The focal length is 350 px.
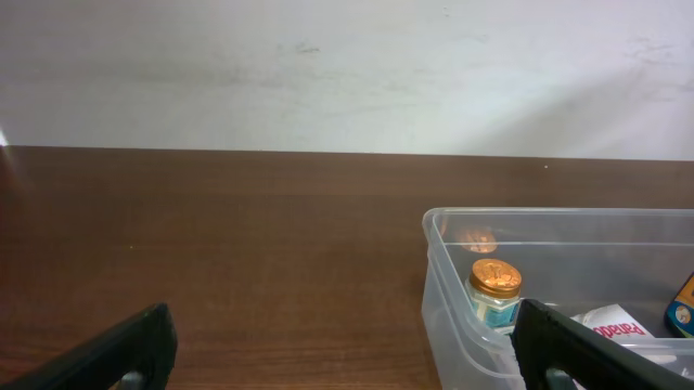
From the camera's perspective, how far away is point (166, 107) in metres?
0.580

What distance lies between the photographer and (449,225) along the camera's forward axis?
0.285 meters

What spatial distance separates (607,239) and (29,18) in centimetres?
77.9

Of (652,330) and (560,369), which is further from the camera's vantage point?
(652,330)

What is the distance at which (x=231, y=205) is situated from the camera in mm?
463

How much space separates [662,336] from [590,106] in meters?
0.441

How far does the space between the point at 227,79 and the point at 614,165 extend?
692 mm

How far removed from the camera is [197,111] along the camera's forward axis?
1.920ft

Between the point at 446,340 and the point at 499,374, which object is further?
the point at 446,340

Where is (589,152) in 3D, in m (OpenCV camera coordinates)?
(0.447, -0.081, 0.648)

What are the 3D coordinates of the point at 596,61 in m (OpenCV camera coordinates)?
(0.408, -0.221, 0.571)

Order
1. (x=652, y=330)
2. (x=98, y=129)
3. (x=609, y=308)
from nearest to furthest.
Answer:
(x=609, y=308) < (x=652, y=330) < (x=98, y=129)

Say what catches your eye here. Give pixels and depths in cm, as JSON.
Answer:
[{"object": "pale wall", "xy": [347, 65], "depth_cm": 56.1}, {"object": "jar", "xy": [493, 287], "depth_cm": 26.5}]

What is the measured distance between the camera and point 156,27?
52.2 centimetres

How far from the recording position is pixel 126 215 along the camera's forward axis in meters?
0.432

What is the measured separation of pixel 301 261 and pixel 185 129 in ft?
1.218

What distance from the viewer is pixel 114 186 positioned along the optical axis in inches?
19.41

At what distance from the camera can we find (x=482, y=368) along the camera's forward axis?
204 millimetres
